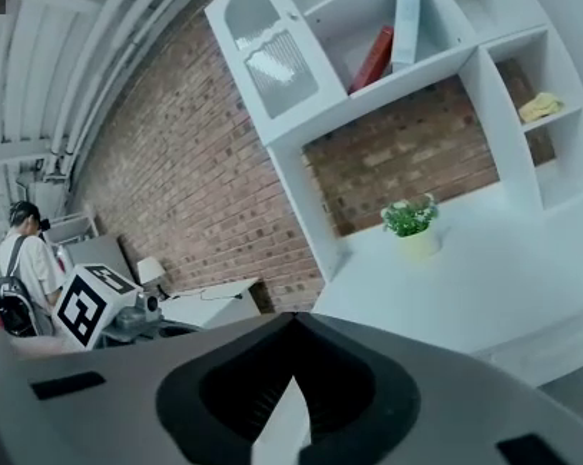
Roughly how far is the spot at pixel (x=241, y=60) from the spot at pixel (x=449, y=213) in the actual scene?
Around 92.1 centimetres, point to point.

the depth at the spot at pixel (x=151, y=255)?
The camera is 175.2 centimetres from the spot at pixel (x=151, y=255).

Find the depth of the spot at pixel (x=430, y=226).
Somewhere near 58.9 centimetres.

Which is farther from the spot the photo was taken from, the spot at pixel (x=118, y=62) or the spot at pixel (x=241, y=60)?
The spot at pixel (x=118, y=62) is the more distant one.

Please report the distance between the lens and the spot at pixel (x=449, y=213).
69.1 centimetres.

distance from camera to the spot at pixel (x=166, y=148)?
Somewhere near 128.6 centimetres.

Between the spot at pixel (x=118, y=62) and the spot at pixel (x=151, y=255), what's the distance?
Approximately 160.4 centimetres.

